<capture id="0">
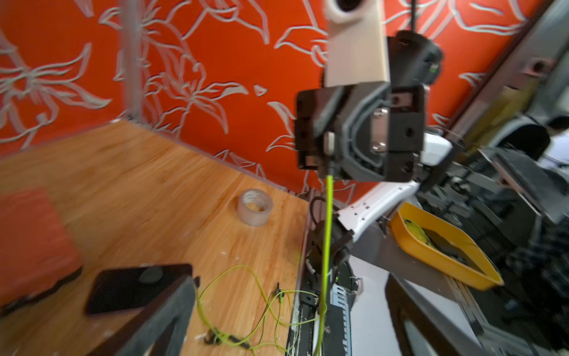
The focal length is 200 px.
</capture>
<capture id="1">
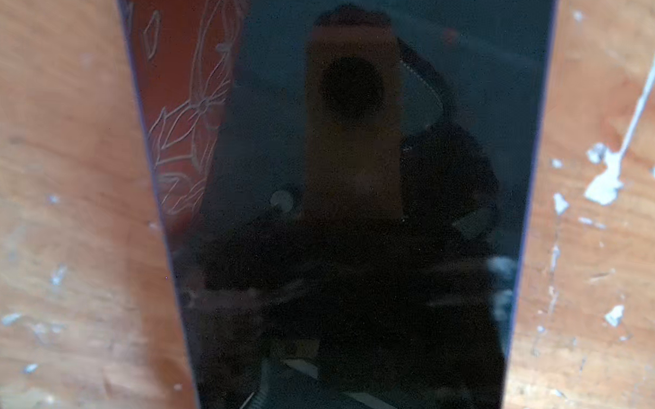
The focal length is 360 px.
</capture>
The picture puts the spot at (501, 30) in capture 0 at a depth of 49.5 cm.
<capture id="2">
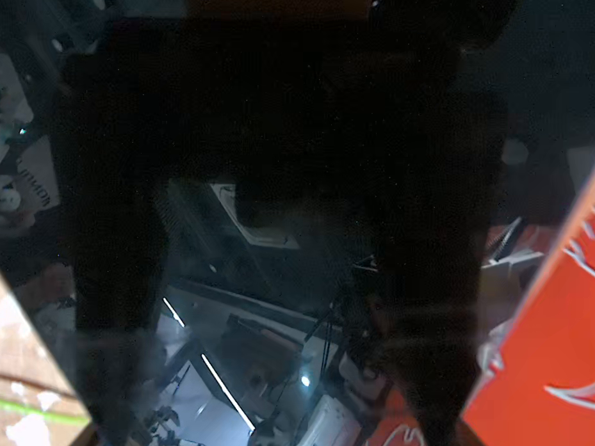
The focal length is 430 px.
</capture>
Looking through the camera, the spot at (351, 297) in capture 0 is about 48.0 cm away.
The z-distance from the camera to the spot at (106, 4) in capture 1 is 6.8 cm.
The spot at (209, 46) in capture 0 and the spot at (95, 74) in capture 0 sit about 34.6 cm from each other.
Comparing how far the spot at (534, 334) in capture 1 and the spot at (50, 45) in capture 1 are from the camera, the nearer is the spot at (50, 45) in capture 1.
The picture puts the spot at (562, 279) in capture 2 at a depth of 69.4 cm.
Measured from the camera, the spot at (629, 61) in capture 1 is 8.8 cm away.
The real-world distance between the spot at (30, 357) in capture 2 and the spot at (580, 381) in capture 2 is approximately 70.4 cm.
